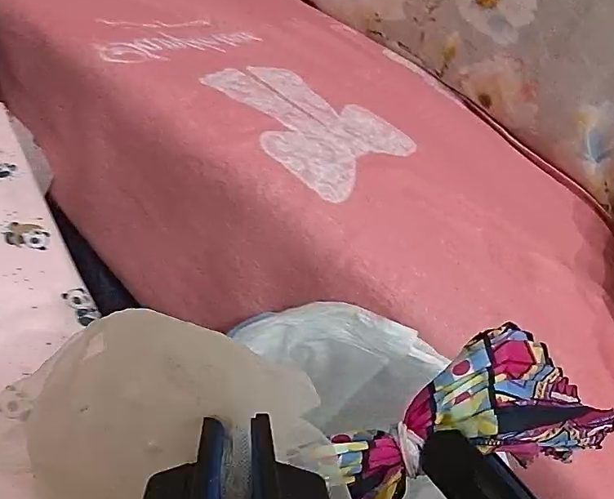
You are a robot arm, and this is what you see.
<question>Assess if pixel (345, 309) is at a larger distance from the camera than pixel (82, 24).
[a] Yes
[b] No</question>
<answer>b</answer>
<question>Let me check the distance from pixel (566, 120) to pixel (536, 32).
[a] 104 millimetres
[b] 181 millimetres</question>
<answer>b</answer>
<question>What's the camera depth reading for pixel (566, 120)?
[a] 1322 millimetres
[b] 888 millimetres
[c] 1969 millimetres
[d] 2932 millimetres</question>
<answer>b</answer>
